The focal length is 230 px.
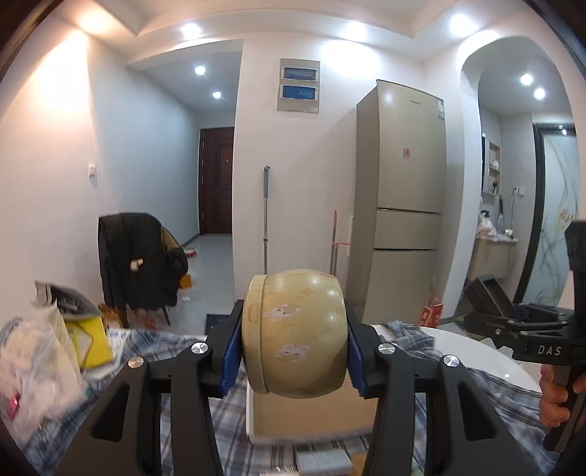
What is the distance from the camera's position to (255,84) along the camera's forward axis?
1.416 metres

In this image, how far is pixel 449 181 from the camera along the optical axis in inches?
56.30

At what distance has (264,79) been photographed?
4.611 ft

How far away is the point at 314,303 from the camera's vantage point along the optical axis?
9.0cm

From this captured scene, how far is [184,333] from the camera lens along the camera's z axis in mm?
1463

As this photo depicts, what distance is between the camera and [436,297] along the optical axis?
5.175 feet

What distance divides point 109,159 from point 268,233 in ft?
5.599

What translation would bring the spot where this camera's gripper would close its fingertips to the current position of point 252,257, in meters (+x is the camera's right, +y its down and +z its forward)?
(-0.320, 0.051, 1.644)

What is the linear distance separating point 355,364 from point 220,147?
4.522m

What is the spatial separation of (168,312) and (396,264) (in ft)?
6.050

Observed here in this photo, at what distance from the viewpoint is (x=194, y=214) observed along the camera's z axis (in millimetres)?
4079

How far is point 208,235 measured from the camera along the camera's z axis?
436.2cm

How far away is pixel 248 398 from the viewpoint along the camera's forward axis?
0.880 ft

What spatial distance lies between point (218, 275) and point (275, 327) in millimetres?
2621

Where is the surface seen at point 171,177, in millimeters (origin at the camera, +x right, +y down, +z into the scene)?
(-1830, -1057, 2920)

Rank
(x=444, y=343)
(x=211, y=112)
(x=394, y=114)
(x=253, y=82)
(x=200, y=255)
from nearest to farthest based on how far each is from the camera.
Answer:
1. (x=444, y=343)
2. (x=394, y=114)
3. (x=253, y=82)
4. (x=200, y=255)
5. (x=211, y=112)

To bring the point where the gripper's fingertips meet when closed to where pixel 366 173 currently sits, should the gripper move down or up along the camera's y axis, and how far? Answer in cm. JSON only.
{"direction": "up", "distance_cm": 52.5}

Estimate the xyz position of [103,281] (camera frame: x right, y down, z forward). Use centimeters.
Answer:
(-129.5, 23.3, 111.4)

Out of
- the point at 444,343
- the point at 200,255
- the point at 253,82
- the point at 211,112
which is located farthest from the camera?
the point at 211,112

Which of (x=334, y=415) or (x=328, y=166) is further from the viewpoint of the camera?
(x=328, y=166)

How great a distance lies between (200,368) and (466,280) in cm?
221.9

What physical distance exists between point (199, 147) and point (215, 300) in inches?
131.52

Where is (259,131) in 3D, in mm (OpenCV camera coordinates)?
(-257, -873, 1530)

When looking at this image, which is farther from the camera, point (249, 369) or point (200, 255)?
point (200, 255)

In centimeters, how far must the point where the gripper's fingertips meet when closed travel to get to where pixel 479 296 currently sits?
16.5

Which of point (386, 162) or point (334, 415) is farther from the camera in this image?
point (386, 162)

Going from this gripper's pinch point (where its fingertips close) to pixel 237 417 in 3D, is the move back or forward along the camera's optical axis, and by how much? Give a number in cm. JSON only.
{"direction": "forward", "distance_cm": 14.1}
